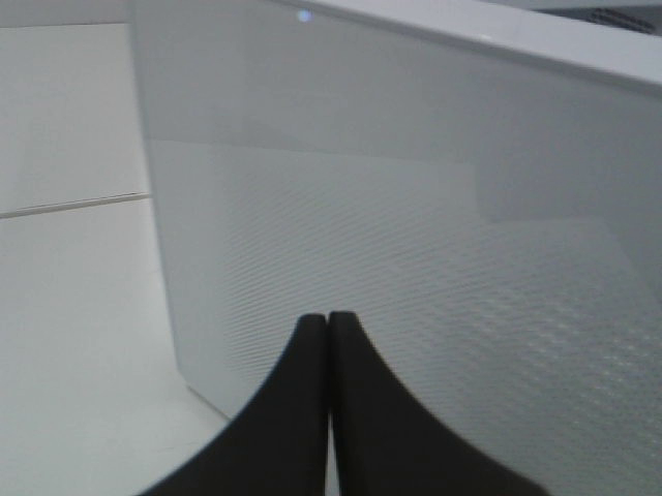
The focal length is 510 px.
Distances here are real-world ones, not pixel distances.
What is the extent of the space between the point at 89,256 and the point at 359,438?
47.1 cm

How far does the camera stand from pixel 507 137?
5.40 inches

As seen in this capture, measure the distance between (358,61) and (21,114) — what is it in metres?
0.73

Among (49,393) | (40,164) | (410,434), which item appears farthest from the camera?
(40,164)

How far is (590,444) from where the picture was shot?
16.4 cm

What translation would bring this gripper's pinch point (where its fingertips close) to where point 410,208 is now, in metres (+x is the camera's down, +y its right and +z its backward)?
(-0.037, 0.027, -0.047)

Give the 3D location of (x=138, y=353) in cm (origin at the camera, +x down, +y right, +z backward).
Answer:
(9.6, -14.3, -38.4)

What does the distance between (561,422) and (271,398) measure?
4.89 inches

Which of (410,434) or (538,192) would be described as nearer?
(410,434)

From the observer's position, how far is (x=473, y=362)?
17.9cm

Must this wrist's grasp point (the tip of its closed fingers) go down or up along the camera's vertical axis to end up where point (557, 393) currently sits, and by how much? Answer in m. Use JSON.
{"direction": "down", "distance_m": 0.021}

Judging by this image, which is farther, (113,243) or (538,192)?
(113,243)

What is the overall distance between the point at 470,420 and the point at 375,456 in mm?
142

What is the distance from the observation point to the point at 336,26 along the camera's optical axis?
0.15m

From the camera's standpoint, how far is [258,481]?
0.06 metres

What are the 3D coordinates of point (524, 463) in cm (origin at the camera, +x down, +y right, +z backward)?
(8.5, 7.0, -18.5)

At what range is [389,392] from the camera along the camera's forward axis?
0.09 m

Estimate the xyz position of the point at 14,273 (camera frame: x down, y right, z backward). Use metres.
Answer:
(0.043, -0.281, -0.461)

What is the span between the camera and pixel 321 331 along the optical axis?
0.11m

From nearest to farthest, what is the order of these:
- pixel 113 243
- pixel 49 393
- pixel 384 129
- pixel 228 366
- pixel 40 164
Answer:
pixel 384 129
pixel 228 366
pixel 49 393
pixel 113 243
pixel 40 164

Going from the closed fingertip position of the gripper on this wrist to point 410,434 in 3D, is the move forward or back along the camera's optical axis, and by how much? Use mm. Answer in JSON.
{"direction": "back", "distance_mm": 49}

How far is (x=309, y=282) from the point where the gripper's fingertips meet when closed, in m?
0.10

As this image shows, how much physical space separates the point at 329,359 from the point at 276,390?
0.67 inches

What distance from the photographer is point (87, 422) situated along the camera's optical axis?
33.6 cm

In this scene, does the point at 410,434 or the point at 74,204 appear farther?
the point at 74,204

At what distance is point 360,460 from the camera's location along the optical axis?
66mm

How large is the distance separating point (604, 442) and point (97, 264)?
43.5cm
